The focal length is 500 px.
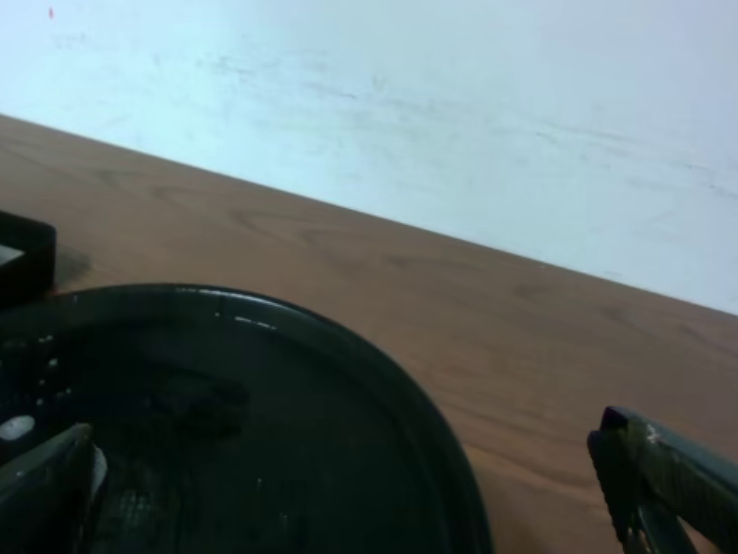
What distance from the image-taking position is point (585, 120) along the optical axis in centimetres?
53.3

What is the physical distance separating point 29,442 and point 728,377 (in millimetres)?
540

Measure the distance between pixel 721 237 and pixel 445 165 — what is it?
11.67 inches

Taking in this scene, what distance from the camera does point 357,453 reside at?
30.2cm

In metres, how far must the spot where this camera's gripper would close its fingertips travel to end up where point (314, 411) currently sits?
0.237

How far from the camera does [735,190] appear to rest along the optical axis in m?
0.519

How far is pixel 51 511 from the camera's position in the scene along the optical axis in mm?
77

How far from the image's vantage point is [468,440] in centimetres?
33.5

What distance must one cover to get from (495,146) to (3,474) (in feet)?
1.844

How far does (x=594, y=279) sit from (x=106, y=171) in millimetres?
613

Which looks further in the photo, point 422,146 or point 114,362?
point 422,146

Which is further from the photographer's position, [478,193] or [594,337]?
[478,193]

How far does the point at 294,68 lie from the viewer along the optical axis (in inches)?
23.42

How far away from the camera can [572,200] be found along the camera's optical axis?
0.567 m

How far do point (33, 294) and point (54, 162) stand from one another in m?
0.327

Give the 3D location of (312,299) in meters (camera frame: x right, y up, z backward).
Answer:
(-0.051, -0.020, -0.450)

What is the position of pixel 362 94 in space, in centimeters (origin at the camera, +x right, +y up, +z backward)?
(-0.9, 21.4, -58.5)

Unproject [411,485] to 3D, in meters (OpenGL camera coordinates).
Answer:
(0.024, -0.120, -0.289)

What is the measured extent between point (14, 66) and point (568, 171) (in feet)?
2.602

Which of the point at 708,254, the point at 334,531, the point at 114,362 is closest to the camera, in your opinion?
the point at 334,531

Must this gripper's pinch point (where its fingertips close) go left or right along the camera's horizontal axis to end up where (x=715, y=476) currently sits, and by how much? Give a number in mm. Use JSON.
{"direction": "right", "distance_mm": 53}

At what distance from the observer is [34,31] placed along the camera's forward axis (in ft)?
2.223

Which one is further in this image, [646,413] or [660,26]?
[660,26]

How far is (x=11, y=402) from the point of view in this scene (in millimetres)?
283

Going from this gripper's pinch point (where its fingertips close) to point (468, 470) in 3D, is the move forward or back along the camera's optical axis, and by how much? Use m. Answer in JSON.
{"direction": "forward", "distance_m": 0.198}

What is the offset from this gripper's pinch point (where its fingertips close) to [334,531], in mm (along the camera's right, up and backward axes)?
(-11, -97, -161)

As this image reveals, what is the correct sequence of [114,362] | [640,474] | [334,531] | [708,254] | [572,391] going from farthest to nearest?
[708,254] > [572,391] > [114,362] > [334,531] > [640,474]
